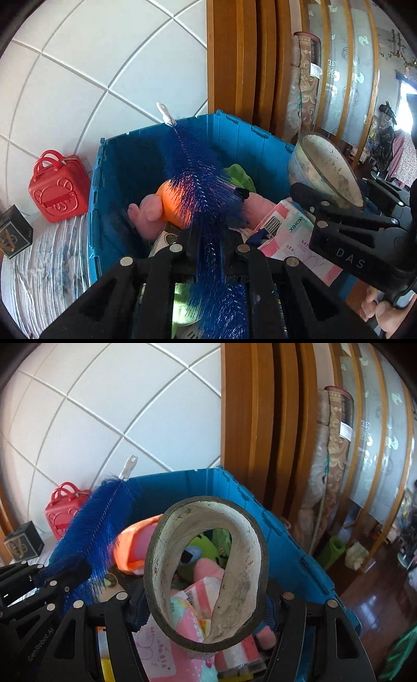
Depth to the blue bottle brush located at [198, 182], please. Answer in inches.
Approx. 5.5 in.
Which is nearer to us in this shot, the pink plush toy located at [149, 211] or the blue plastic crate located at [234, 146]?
The pink plush toy.
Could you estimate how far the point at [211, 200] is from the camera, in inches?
Approx. 5.1 in.
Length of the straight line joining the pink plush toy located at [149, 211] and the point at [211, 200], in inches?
Approx. 5.9 in.
